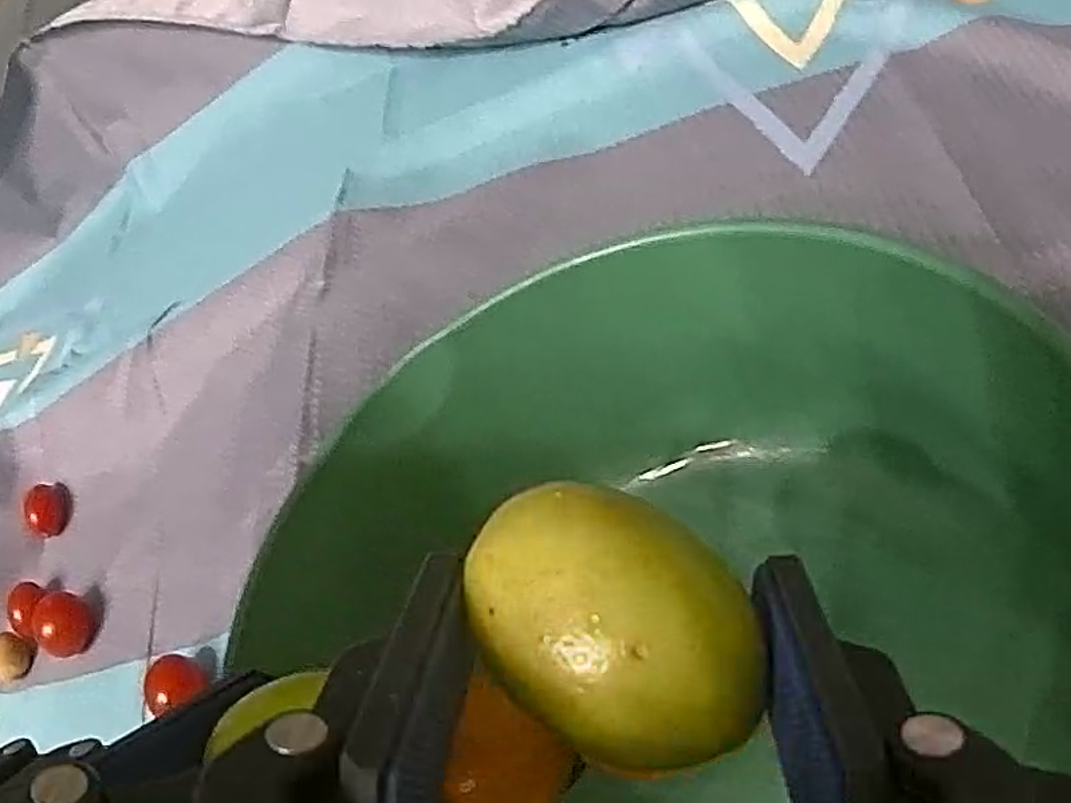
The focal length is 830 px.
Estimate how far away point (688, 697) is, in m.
0.10
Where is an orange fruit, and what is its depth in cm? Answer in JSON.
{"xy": [497, 767], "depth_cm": 17.7}
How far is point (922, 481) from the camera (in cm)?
20.1
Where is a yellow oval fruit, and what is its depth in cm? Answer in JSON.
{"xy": [618, 646], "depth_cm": 9.5}
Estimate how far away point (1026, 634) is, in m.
0.17
